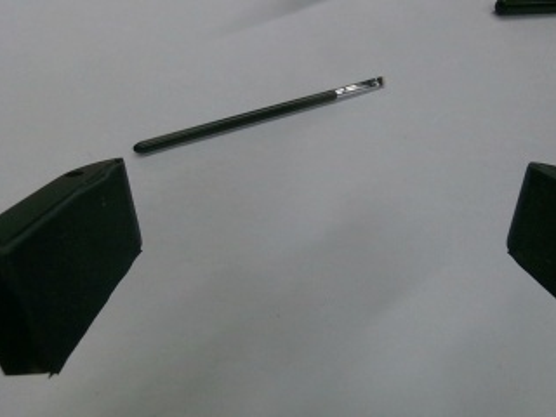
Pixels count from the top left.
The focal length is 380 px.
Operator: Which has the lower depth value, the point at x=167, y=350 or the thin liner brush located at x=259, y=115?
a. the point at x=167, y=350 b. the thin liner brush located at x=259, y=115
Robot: a
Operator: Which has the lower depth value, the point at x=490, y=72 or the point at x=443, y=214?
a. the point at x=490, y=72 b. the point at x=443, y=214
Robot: b
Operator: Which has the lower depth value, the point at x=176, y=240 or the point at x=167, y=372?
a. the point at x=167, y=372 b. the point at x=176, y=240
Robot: a
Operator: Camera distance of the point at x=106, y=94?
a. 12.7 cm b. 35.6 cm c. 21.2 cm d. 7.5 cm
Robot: c
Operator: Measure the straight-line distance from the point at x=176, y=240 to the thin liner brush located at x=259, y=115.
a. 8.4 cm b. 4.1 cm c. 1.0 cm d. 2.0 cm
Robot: a
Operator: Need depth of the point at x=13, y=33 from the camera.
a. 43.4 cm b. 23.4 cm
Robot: b
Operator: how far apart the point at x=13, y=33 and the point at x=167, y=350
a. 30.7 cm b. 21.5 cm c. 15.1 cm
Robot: b
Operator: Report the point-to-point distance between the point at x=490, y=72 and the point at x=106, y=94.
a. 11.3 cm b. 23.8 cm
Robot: b
